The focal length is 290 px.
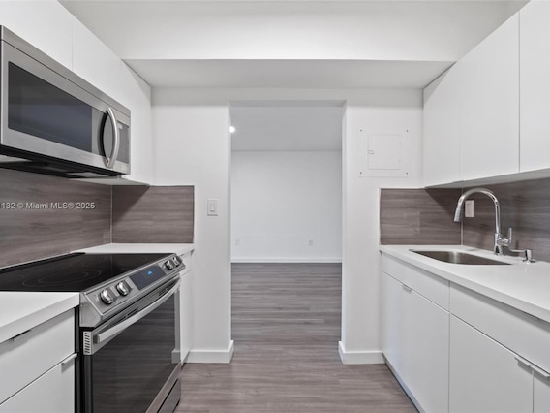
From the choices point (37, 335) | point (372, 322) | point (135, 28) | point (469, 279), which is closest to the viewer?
point (37, 335)

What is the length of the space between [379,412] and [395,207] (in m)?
1.38

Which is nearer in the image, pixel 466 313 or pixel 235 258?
pixel 466 313

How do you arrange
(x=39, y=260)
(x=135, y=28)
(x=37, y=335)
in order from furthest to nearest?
(x=135, y=28) → (x=39, y=260) → (x=37, y=335)

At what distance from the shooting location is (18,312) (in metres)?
0.77

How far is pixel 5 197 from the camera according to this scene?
1.39m

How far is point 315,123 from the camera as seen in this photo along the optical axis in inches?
177

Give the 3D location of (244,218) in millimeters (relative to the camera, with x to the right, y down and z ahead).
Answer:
(-666, 268, 6410)

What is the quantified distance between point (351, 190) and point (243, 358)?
5.16 feet

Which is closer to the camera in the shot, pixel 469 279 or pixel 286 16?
pixel 469 279

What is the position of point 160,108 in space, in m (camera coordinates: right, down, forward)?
(-0.90, -0.77, 2.29)

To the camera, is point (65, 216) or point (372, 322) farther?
point (372, 322)

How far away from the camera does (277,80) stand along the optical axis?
2.15 meters

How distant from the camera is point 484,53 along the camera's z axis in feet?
5.02

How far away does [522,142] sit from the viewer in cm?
129

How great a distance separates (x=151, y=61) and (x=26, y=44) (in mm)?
888

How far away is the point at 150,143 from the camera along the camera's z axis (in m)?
2.24

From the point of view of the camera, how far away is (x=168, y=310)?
160 centimetres

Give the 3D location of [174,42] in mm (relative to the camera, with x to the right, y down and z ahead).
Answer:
(-631, -1037, 1847)

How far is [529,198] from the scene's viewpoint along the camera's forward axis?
5.33 feet

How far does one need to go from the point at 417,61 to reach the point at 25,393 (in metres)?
2.34

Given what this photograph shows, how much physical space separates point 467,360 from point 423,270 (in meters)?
0.48

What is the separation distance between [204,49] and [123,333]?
1.65 metres
